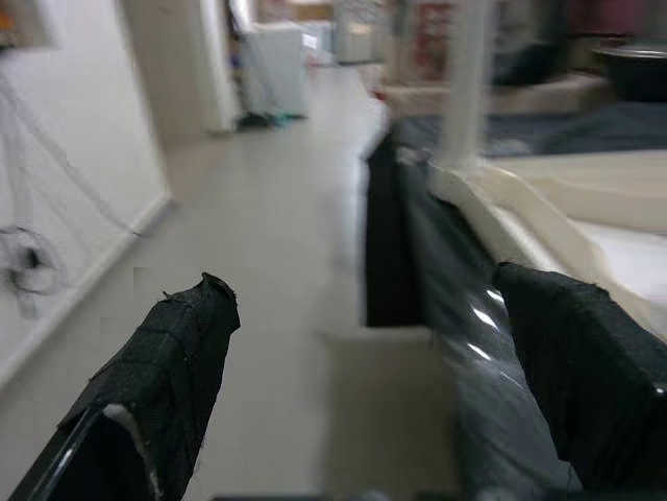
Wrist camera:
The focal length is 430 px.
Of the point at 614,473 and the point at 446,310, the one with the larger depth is the point at 446,310.
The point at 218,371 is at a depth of 9.1 centimetres.
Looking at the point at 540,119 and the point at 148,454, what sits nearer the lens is the point at 148,454.
